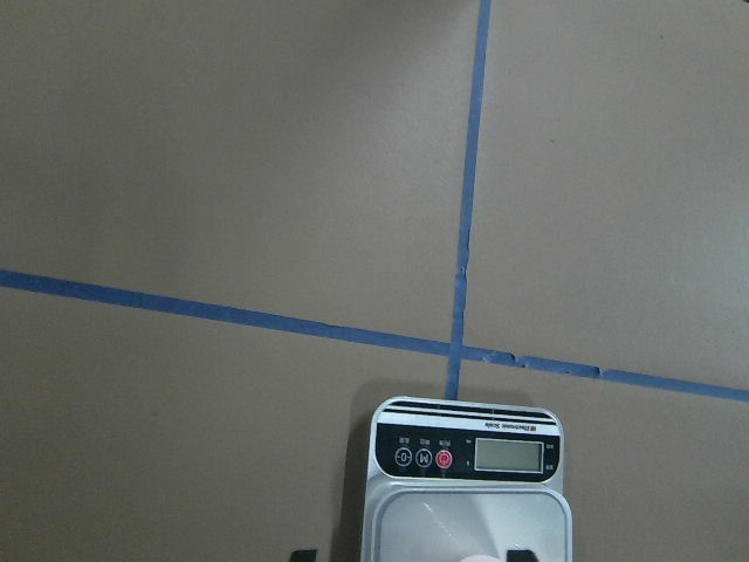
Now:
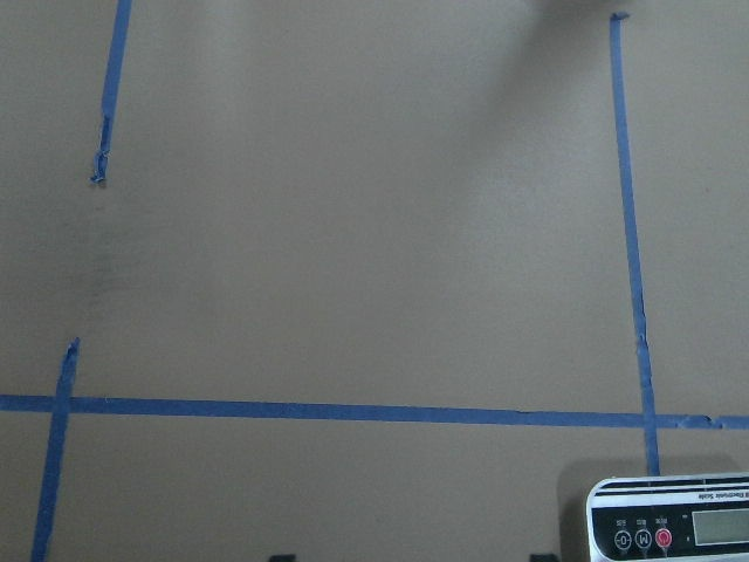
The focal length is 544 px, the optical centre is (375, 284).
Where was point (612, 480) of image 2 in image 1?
[403, 399]
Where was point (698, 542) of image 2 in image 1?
[476, 467]
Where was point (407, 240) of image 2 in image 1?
[236, 135]
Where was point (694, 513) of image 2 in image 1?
[478, 439]
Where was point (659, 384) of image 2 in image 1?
[471, 317]
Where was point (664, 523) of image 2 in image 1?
[446, 446]
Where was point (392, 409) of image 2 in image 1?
[190, 304]
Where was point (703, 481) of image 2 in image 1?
[492, 411]
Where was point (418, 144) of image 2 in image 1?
[265, 38]
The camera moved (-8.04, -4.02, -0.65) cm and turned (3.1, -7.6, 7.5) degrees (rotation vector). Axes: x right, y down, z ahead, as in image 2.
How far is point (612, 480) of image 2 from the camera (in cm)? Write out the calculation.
In image 1: (403, 399)
Lens distortion: small
With the camera's turn undone = (403, 399) rotated by (-3.1, 7.6, -7.5) degrees = (494, 423)
Shift in x = 494 - 612 = -118 px
Pixels from centre = 494 - 375 = 119 px
Depth = (focal length * move right - pixels from centre * move ahead) / shift = (544 * (-8.04) - 119 * (-0.65)) / (-118) = (-4373.76 - (-77.35)) / (-118) = -4296.41 / (-118) = 36.4 cm
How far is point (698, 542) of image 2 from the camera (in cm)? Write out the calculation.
In image 1: (476, 467)
Lens distortion: small
With the camera's turn undone = (476, 467) rotated by (-3.1, 7.6, -7.5) degrees = (582, 487)
Shift in x = 582 - 698 = -116 px
Pixels from centre = 582 - 375 = 207 px
Depth = (focal length * move right - pixels from centre * move ahead) / shift = (544 * (-8.04) - 207 * (-0.65)) / (-116) = (-4373.76 - (-134.55)) / (-116) = -4239.21 / (-116) = 36.5 cm
